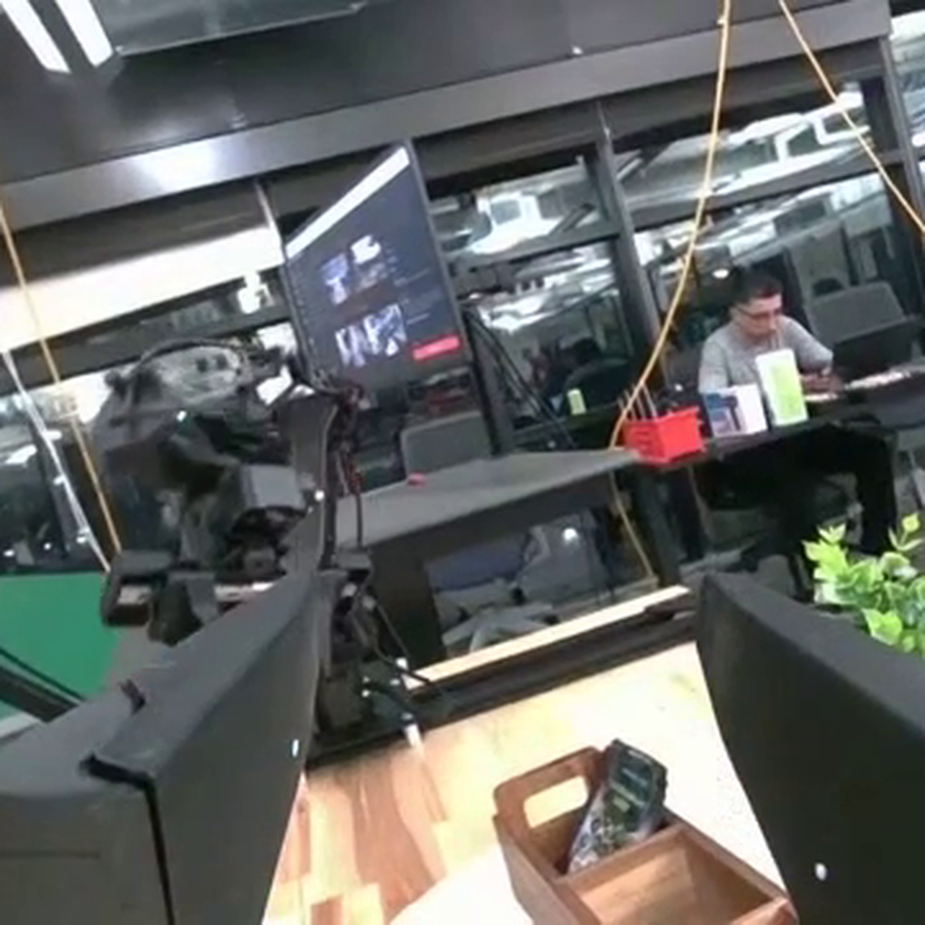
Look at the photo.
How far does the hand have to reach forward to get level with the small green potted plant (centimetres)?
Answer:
22.4 centimetres
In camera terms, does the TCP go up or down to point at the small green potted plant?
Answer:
Down
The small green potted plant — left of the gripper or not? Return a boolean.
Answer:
False
